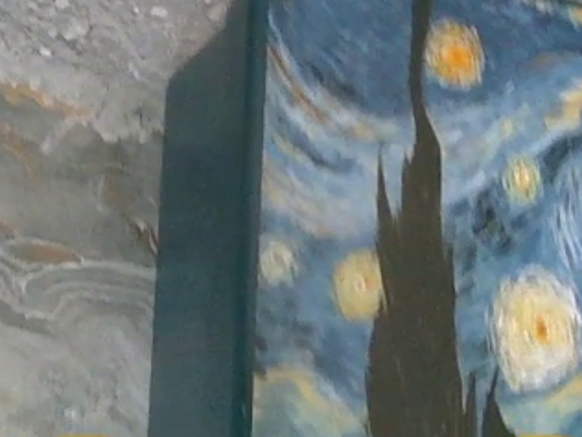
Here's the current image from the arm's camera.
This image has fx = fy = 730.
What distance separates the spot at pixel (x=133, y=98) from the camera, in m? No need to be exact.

0.19 metres

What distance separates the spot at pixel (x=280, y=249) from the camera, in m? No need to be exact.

0.12 metres

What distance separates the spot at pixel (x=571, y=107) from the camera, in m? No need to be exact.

0.15 metres

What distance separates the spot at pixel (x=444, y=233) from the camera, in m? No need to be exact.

0.13 metres

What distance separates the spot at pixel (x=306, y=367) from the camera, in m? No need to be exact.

0.12 metres

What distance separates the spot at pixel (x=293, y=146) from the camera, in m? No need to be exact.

0.12 metres

